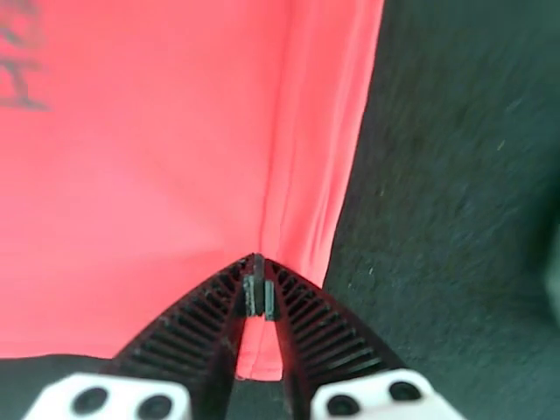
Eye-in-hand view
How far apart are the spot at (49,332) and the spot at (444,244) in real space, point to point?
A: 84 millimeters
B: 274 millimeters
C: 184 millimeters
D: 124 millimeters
C
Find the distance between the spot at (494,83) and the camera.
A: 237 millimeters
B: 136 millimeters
B
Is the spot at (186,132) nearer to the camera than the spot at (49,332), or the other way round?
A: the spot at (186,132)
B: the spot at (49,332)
A
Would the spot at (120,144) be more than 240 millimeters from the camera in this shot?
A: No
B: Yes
A
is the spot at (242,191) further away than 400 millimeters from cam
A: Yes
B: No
B
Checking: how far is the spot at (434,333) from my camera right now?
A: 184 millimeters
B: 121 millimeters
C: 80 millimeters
A
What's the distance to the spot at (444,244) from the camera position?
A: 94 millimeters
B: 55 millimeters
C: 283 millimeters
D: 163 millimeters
D
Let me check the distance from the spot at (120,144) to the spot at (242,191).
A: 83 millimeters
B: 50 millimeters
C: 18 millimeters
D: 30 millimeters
B
